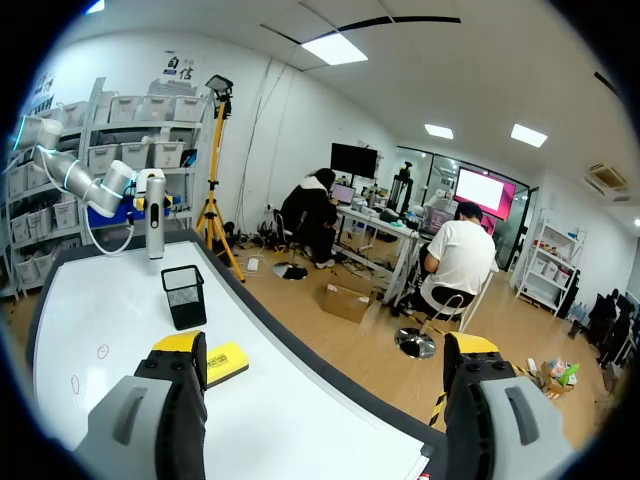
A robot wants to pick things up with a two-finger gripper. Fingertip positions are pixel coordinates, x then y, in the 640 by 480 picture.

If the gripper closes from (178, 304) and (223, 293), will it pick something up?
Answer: No

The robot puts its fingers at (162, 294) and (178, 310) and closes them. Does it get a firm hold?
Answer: No

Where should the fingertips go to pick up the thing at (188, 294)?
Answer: [[162, 295], [204, 285]]

